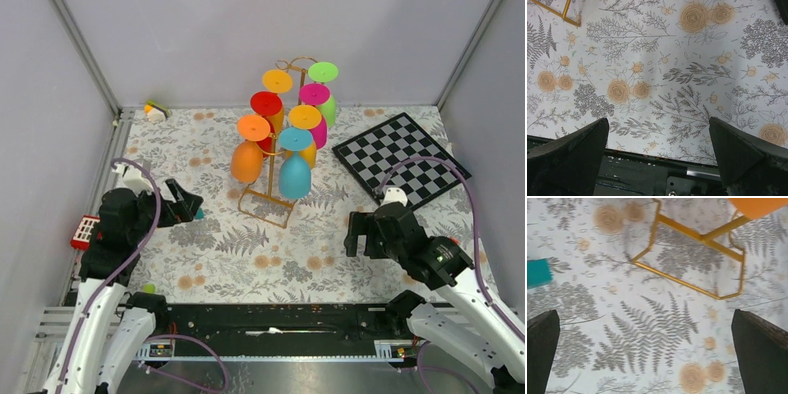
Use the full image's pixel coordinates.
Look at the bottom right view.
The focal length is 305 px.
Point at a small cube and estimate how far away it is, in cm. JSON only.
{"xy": [536, 273], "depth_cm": 31.8}
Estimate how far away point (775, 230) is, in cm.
55.9
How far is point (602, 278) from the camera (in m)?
0.378
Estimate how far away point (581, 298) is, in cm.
36.0
